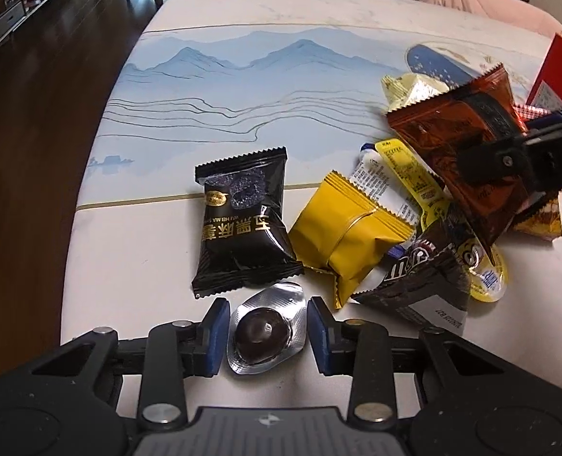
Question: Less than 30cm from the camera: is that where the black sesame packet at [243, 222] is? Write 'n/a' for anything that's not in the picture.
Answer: Yes.

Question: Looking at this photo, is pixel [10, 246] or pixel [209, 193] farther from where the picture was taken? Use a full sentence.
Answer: Of pixel [10, 246] and pixel [209, 193], the one with the larger depth is pixel [10, 246].

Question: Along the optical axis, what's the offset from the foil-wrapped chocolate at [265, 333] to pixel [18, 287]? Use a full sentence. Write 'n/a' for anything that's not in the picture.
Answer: Measured from the camera, pixel [18, 287] sits behind the foil-wrapped chocolate at [265, 333] by 75.9cm.

